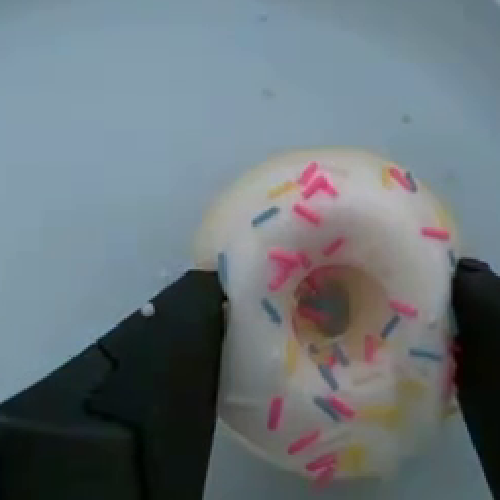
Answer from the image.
Operator: For the small white sprinkled donut, is its width over 2 centimetres?
Robot: Yes.
Operator: Along its longest axis, how long is the small white sprinkled donut (cm)? Tell me briefly.
Robot: Around 4.7 centimetres, longest side.
